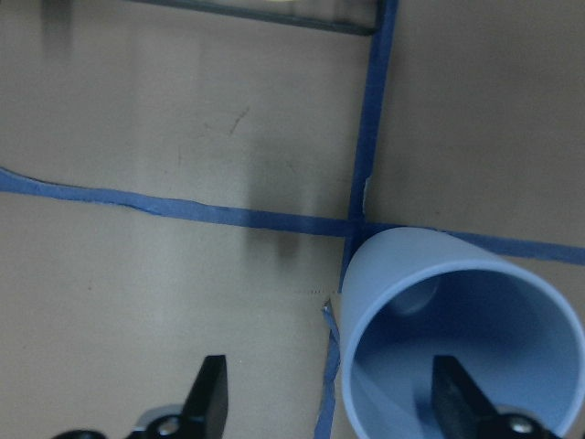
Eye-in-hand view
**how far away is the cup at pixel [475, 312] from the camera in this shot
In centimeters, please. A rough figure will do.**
~20 centimetres.

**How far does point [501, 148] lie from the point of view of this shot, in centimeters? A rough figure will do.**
~22 centimetres.

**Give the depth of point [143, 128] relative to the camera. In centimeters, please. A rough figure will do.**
~22 centimetres.

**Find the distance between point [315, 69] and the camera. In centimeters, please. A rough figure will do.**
~22 centimetres.

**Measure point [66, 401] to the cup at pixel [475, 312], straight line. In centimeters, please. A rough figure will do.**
~24 centimetres.

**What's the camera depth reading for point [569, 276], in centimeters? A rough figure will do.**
~24 centimetres.

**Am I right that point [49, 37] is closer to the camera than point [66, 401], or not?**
Yes.

